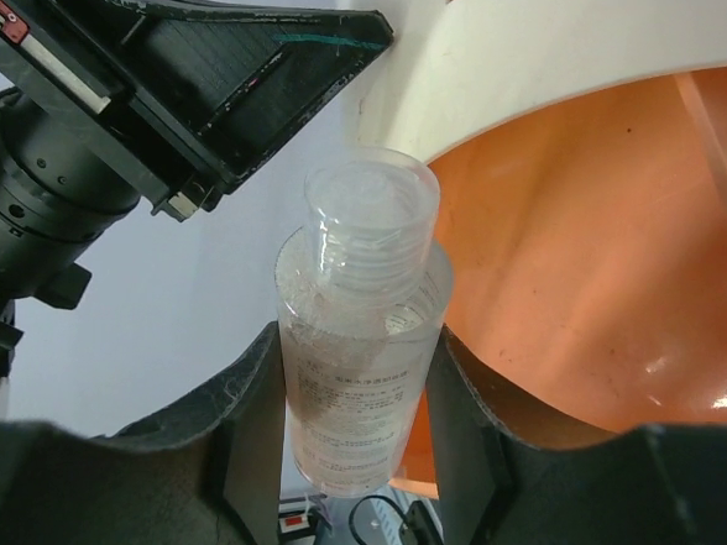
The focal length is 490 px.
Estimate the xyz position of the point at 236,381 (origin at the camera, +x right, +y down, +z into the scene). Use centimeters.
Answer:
(-2.5, 2.2, 9.8)

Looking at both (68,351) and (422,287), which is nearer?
(422,287)

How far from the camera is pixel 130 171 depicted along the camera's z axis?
176mm

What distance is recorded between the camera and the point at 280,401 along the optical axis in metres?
0.087

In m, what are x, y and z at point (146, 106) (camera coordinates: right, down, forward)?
(-0.079, -0.060, 0.174)

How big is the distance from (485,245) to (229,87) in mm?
139

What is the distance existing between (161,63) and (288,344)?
0.407 feet

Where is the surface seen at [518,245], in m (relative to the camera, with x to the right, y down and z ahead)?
(0.072, -0.013, 0.224)

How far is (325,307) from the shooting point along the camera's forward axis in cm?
11.1

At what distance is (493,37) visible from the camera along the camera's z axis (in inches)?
5.77

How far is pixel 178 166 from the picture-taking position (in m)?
0.189

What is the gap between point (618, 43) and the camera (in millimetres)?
126

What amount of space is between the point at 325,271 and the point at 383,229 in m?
0.019

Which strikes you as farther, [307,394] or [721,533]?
[307,394]

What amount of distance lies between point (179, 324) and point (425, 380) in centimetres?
56.6

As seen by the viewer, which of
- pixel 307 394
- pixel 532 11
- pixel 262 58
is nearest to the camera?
pixel 307 394

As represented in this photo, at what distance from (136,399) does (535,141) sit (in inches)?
24.24

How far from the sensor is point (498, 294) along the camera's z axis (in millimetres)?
234

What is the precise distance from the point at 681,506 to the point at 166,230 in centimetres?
56.4

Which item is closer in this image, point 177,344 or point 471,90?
point 471,90

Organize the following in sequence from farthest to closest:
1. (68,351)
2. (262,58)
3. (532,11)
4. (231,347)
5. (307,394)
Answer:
(231,347)
(68,351)
(262,58)
(532,11)
(307,394)

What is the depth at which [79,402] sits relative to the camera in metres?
0.615

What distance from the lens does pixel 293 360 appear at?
110 mm
